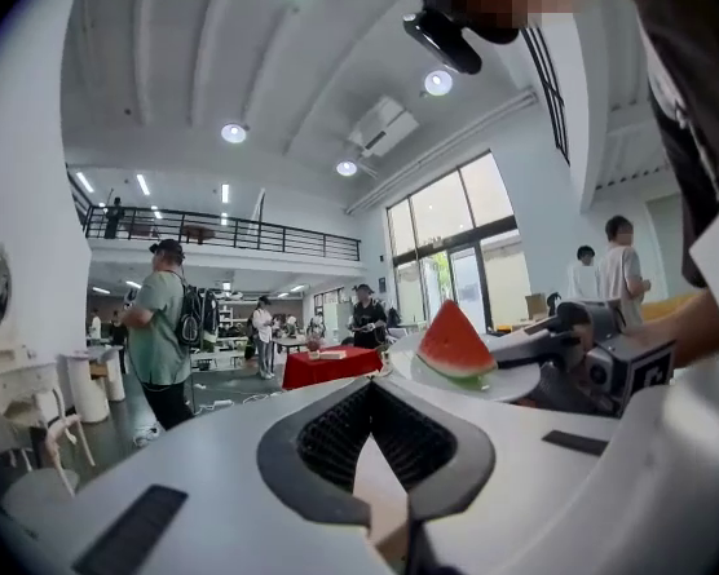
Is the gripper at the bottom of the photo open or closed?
The gripper appears to be open, with a gap between its two black jaws.
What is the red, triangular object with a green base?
A slice of watermelon.
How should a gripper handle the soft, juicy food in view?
It should grip the food gently, preferably near its firm rind, to avoid crushing the flesh.
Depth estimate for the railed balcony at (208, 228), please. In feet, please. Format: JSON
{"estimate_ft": 14.5}
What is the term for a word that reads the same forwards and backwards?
Such a word is called a palindrome.
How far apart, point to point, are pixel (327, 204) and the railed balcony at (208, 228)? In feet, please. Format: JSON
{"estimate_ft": 12.4}
